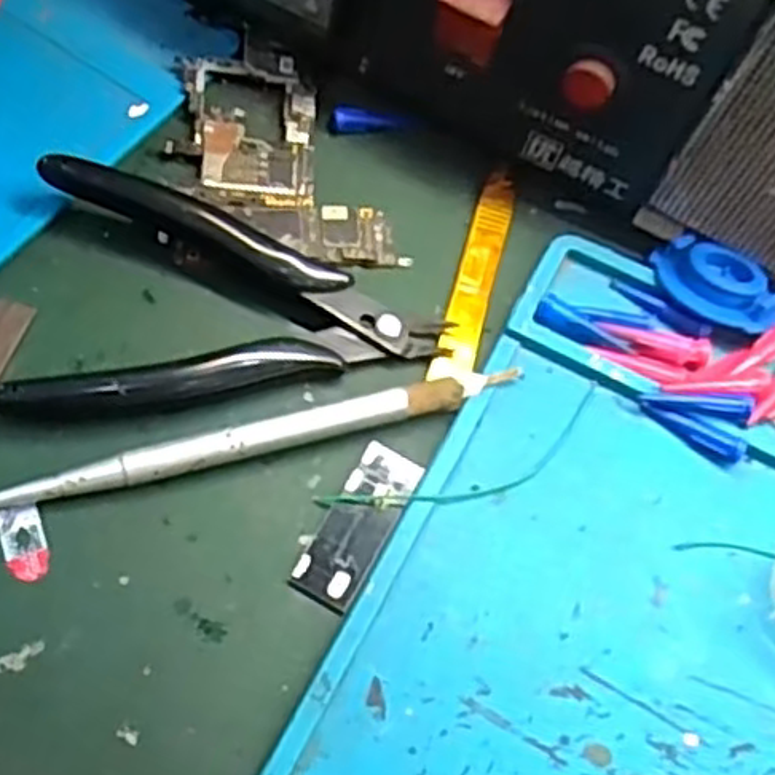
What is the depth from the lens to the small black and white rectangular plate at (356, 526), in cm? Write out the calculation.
Edges: (398, 453), (314, 600)
Physical size across the line of sight ≈ 4.2 cm
Size in the image = √((398 − 314)² + (600 − 453)²) = 169 px
Focal length ≈ 950 px
Distance from the camera = focal length × physical size ÷ size in the image = 950 × 4.2 ÷ 169 = 23.6 cm
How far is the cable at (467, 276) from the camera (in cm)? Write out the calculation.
Edges: (505, 173), (446, 376)
Physical size across the line of sight ≈ 6.1 cm
Size in the image = √((505 − 446)² + (376 − 173)²) = 211 px
Distance from the camera = focal length × physical size ÷ size in the image = 950 × 6.1 ÷ 211 = 27.5 cm
